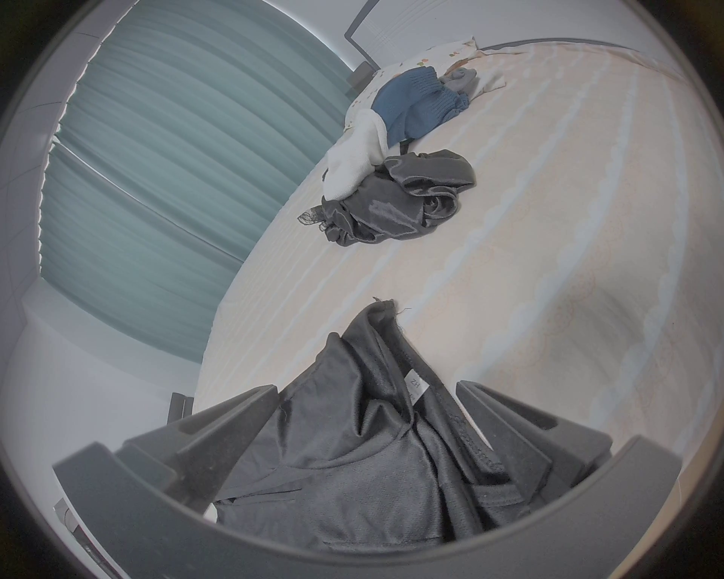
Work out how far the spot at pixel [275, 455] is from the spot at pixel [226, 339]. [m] 0.606 m.
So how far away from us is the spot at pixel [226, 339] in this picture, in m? 0.653 m.
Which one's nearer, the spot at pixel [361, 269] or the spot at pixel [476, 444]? The spot at pixel [476, 444].
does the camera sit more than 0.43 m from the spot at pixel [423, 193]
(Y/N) N.
